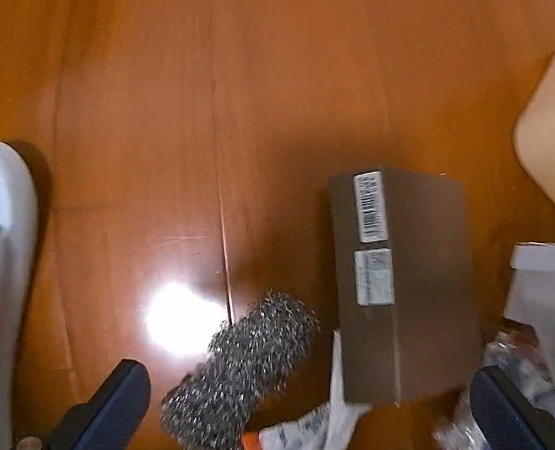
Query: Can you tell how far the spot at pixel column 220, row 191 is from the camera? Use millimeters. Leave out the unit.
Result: 279
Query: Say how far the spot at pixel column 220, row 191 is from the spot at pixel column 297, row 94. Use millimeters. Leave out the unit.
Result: 95
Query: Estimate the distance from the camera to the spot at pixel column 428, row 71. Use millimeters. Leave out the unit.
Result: 295
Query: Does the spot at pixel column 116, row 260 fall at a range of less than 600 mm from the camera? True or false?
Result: true
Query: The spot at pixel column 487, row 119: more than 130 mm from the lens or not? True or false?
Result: true
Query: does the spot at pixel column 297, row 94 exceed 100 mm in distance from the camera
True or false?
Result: true
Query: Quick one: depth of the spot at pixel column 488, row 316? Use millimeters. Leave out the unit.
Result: 285
